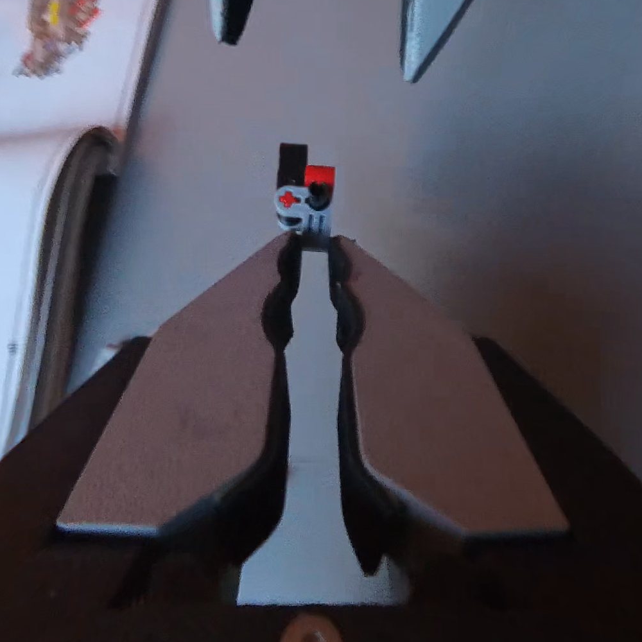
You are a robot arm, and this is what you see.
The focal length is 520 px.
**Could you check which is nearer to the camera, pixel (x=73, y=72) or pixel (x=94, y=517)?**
pixel (x=94, y=517)

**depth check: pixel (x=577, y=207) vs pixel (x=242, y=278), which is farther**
pixel (x=577, y=207)

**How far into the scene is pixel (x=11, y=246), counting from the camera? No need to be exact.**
approximately 21 cm

